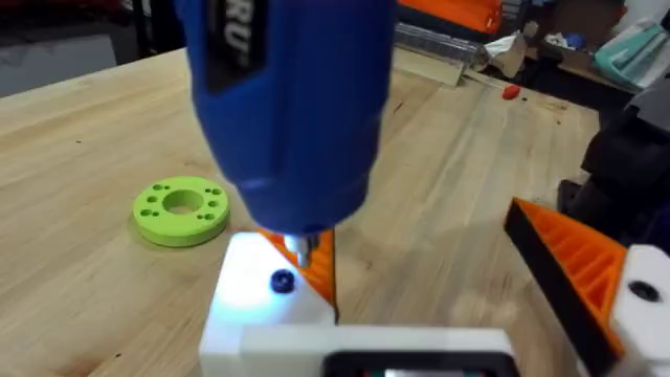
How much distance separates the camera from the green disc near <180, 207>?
Roughly 0.390 metres.
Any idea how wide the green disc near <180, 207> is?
Roughly 0.085 metres.
